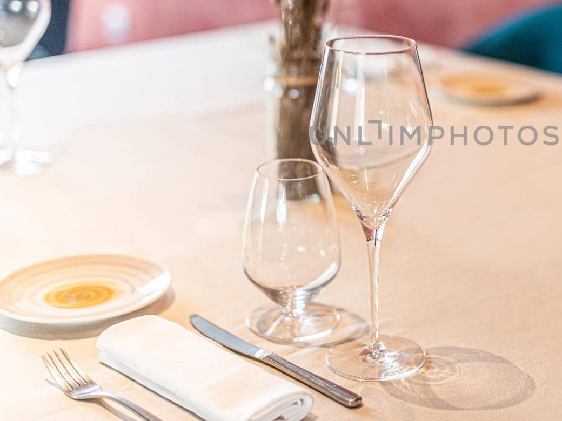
(1) Let's figure out how wide the tall stemmed wine glass @ [372, 167] is.
A) 12.8 centimetres
B) 24.0 centimetres
C) 6.8 centimetres
Solution: C) 6.8 centimetres
(2) length the tall stemmed wine glass @ [372, 167] please
A) 13.5 centimetres
B) 24.4 centimetres
C) 44.2 centimetres
Solution: B) 24.4 centimetres
(3) Report the depth value at the tall stemmed wine glass @ [372, 167].
A) 24.6 centimetres
B) 49.6 centimetres
C) 100.2 centimetres
Solution: C) 100.2 centimetres
